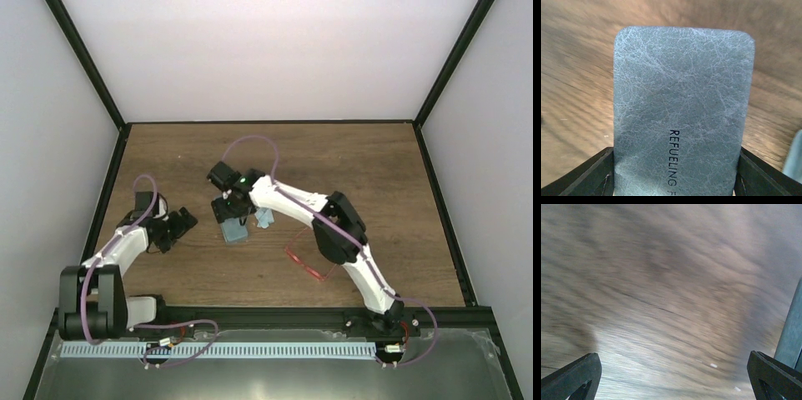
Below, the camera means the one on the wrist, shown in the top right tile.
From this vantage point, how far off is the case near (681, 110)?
75 millimeters
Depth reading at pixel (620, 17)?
150 millimeters
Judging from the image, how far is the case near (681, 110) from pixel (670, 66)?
21 millimeters
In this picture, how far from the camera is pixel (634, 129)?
79 millimeters
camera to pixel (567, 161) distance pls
183 millimeters
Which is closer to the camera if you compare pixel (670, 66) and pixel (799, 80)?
Pixel (670, 66)
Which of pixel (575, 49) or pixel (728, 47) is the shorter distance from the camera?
Pixel (728, 47)
